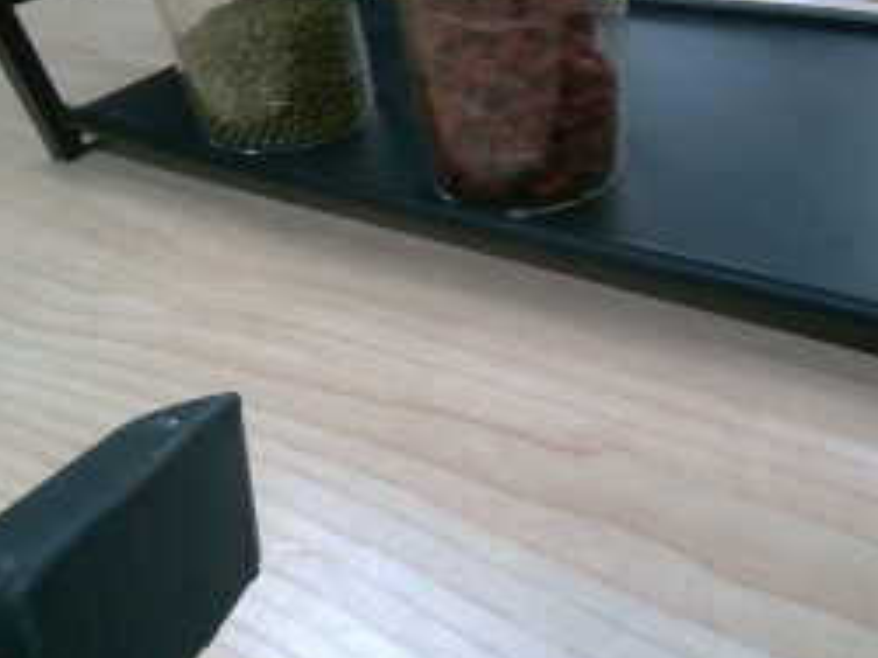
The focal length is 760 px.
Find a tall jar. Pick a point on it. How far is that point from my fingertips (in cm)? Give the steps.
Where the fingertips would meet: at (617, 425), depth ≈ 11.2 cm
Tall jar: at (257, 15), depth ≈ 23.7 cm
Ahead = object depth - fingertip depth = 23.7 - 11.2 = 12.5 cm
Right of the fingertips ≈ -10.3 cm
Down from the fingertips ≈ -12.0 cm
Straight-line distance = √(ahead² + right² + down²) = √(12.5² + (-10.3)² + (-12.0)²) = 20.2 cm
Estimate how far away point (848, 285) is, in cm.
19.2
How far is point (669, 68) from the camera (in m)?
0.302
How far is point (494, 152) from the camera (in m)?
0.217
